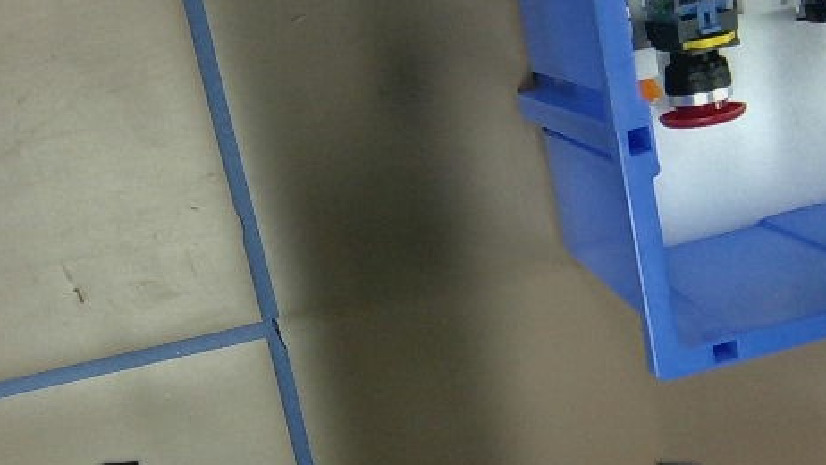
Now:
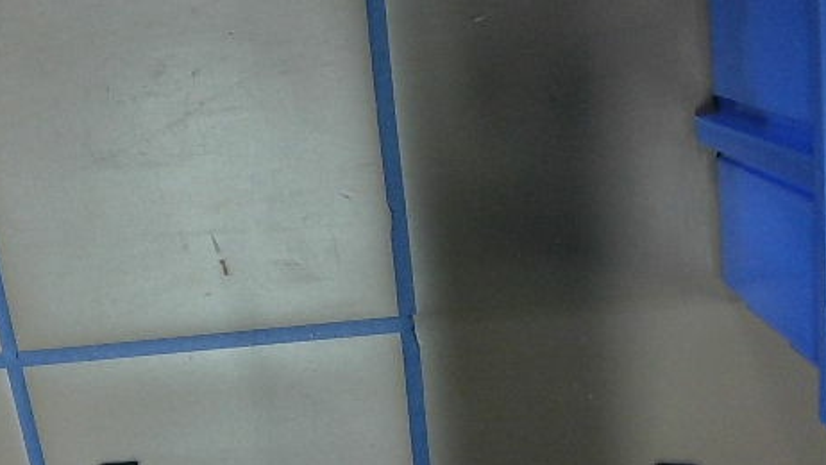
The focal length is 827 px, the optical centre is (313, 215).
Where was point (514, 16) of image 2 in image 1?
[334, 14]
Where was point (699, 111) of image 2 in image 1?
[521, 89]
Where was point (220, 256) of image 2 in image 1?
[74, 284]
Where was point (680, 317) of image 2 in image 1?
[531, 287]
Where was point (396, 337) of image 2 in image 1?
[262, 342]
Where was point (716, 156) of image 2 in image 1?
[542, 130]
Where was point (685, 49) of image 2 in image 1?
[501, 29]
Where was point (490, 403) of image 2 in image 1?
[363, 394]
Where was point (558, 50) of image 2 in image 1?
[381, 43]
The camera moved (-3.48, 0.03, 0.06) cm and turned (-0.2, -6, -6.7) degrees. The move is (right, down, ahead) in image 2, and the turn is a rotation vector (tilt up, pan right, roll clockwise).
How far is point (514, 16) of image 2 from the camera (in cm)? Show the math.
Match in image 1: (334, 14)
Lens distortion: small
Without the rotation = (334, 14) rotated by (0.2, 6, 6.7) degrees = (445, 18)
Parallax in x = 445 - 514 = -69 px
Pixels from centre = 445 - 313 = 132 px
Depth = (focal length * move right - pixels from centre * move ahead) / parallax = (827 * (-3.48) - 132 * 0.06) / (-69) = (-2877.96 - 7.92) / (-69) = -2885.88 / (-69) = 41.8 cm
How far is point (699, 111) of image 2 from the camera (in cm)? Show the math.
Match in image 1: (521, 89)
Lens distortion: small
Without the rotation = (521, 89) rotated by (0.2, 6, 6.7) degrees = (630, 113)
Parallax in x = 630 - 699 = -69 px
Pixels from centre = 630 - 313 = 317 px
Depth = (focal length * move right - pixels from centre * move ahead) / parallax = (827 * (-3.48) - 317 * 0.06) / (-69) = (-2877.96 - 19.02) / (-69) = -2896.98 / (-69) = 42.0 cm
